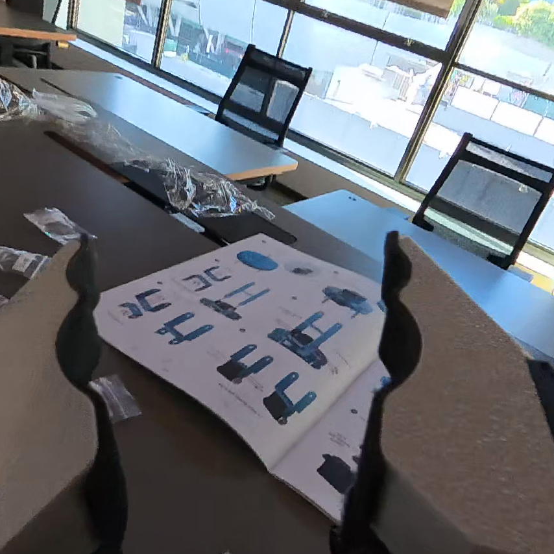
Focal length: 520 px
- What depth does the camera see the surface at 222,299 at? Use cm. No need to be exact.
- 48 cm
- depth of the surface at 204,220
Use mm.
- 609 mm
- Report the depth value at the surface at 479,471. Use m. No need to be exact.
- 0.07 m
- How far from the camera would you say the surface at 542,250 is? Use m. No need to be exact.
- 3.33 m
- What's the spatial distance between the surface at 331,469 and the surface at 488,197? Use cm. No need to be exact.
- 223 cm
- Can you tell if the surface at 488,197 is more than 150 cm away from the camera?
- yes
